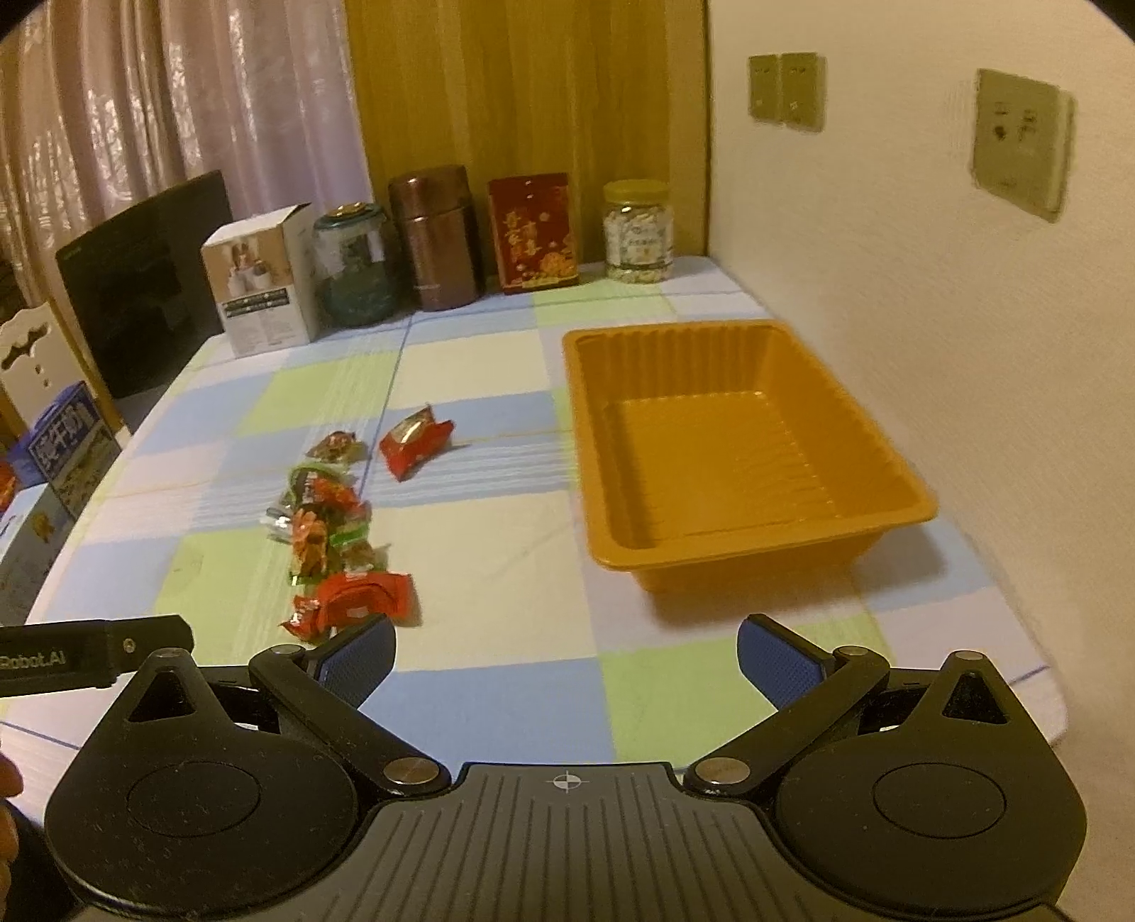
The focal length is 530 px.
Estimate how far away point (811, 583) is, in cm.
31.9
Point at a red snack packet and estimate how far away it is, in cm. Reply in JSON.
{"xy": [419, 437], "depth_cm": 43.5}
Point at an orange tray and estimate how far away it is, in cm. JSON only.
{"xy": [727, 459], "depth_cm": 41.7}
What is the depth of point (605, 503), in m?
0.303
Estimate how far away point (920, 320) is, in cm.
34.5
